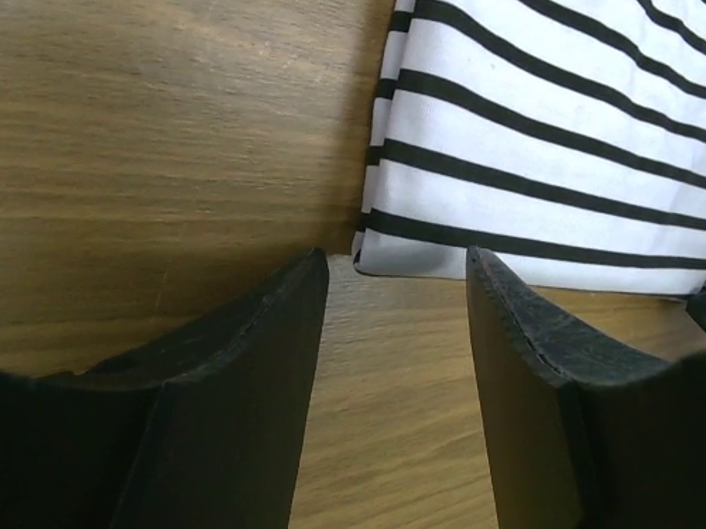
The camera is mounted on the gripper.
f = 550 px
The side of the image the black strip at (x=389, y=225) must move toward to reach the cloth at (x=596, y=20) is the right.
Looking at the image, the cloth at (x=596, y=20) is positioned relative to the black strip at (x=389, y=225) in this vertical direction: up.
